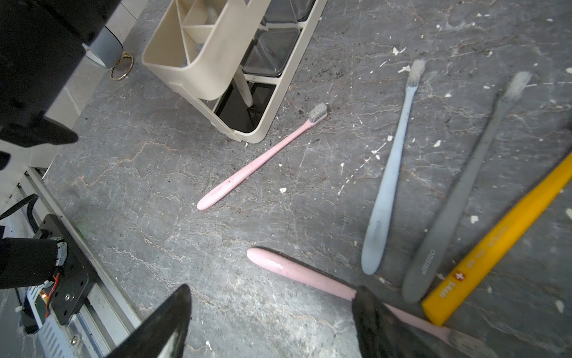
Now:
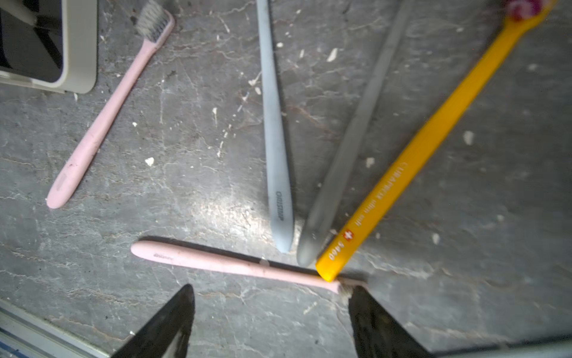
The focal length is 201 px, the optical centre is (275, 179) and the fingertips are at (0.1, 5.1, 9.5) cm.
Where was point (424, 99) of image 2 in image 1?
[519, 179]
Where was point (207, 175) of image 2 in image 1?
[325, 207]
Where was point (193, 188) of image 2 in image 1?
[312, 214]
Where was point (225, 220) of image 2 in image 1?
[333, 245]
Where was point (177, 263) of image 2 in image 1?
[284, 273]
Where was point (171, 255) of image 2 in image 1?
[280, 266]
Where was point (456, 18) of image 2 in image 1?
[536, 133]
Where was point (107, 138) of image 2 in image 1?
[257, 171]
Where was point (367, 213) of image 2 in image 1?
[477, 259]
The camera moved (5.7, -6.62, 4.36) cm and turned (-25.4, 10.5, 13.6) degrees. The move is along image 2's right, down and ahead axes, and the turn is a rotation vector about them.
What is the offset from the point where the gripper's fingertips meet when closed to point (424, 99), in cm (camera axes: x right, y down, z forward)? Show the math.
Match in image 1: (519, 179)
Lens distortion: small, but non-square pixels can throw off triangulation
Estimated depth ≈ 10.9 cm
Right of the camera ≈ 8.1 cm
Down from the camera ≈ -4.0 cm
Offset = (right, down, depth) − fingertips = (8.1, -4.0, 10.9) − (0.1, 5.1, 9.5) = (8.0, -9.1, 1.4) cm
Would the fingertips close on that exact spot? no
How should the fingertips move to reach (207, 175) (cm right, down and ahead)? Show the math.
Match in image 1: (325, 207)
Lens distortion: small
Without the rotation = (325, 207) rotated by (25.4, -10.5, -13.6) degrees = (283, 108)
Shift in x = 283 − 207 = 76 px
Pixels from centre = 283 − 275 = 8 px
Depth = (focal length × move right − pixels from centre × move ahead) ÷ shift = (201 × 5.7 − 8 × 4.36) ÷ 76 = (1145.7 − 34.88) ÷ 76 = 1110.82 ÷ 76 = 14.6 cm
Right of the camera = (x − centre x) × depth ÷ focal length = (207 − 275) × 14.6 ÷ 201 = -4.9 cm
Down from the camera = (y − centre y) × depth ÷ focal length = (175 − 179) × 14.6 ÷ 201 = -0.3 cm
Offset = (right, down, depth) − fingertips = (-4.9, -0.3, 14.6) − (0.1, 5.1, 9.5) = (-5.0, -5.4, 5.1) cm
Would the fingertips close on that exact spot? no
